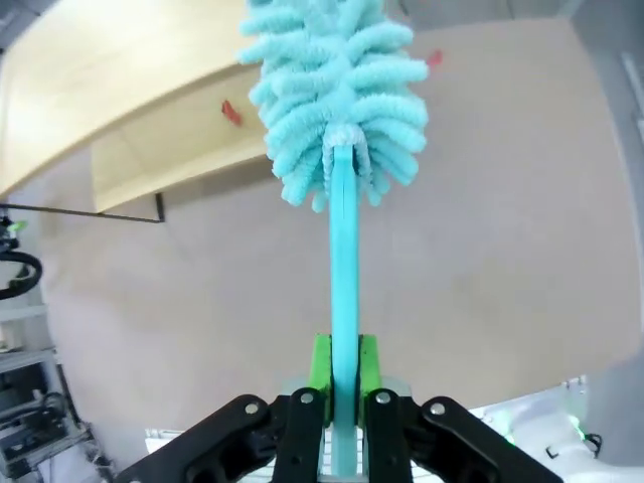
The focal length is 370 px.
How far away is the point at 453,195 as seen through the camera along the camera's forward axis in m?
0.487

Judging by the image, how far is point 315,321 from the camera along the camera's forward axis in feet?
1.834

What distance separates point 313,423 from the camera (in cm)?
9.0

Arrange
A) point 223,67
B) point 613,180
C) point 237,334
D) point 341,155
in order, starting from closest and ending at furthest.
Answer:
1. point 341,155
2. point 223,67
3. point 613,180
4. point 237,334

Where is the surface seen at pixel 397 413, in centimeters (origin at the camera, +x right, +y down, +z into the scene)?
(2.3, 4.5, 9.3)

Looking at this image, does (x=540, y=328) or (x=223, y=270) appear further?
(x=223, y=270)

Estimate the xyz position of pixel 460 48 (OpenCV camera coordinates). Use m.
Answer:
(0.224, -0.308, 0.470)

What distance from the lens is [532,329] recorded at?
453mm

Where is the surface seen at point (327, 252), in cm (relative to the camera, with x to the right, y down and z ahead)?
(2.1, 0.1, 54.9)

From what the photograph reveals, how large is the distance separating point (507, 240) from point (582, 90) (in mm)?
271

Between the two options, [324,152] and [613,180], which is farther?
[613,180]

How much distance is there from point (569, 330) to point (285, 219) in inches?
18.36

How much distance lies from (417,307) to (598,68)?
48.3cm

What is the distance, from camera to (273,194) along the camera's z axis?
57.7 centimetres

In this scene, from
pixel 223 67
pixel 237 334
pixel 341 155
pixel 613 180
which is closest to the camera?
pixel 341 155

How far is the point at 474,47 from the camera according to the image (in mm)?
462

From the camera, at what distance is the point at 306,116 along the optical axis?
13.0 cm

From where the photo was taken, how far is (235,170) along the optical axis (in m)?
0.599

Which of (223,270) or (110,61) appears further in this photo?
(223,270)

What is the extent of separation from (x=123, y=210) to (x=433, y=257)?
59.8 centimetres

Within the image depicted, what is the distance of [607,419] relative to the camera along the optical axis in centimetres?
41.2

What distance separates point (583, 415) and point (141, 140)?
79.2 cm

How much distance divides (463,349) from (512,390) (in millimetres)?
105
